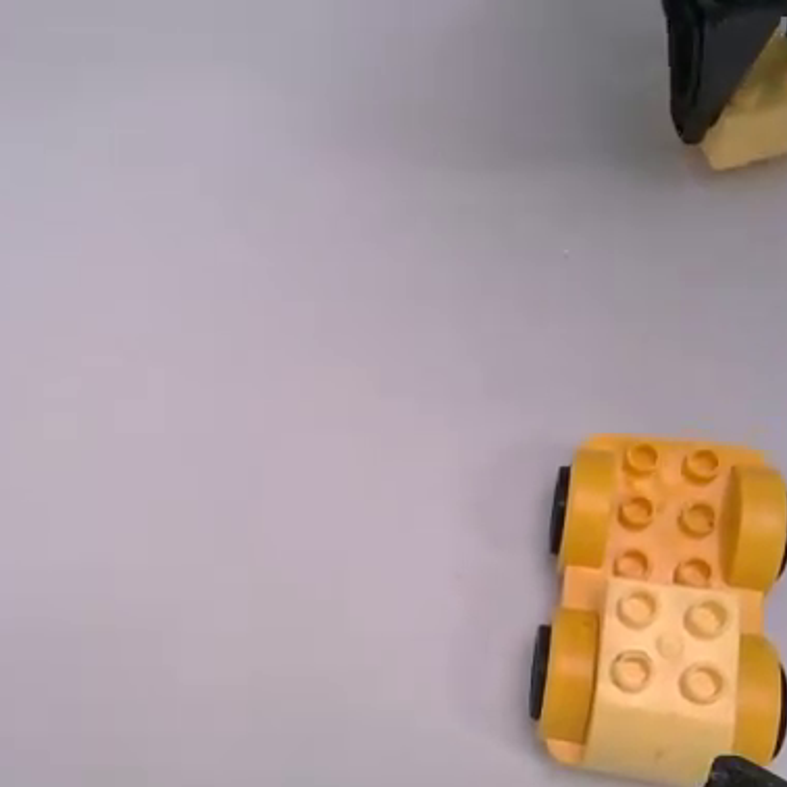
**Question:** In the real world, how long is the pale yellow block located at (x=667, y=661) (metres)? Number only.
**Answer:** 0.049

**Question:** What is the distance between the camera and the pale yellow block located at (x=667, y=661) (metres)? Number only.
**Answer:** 0.198

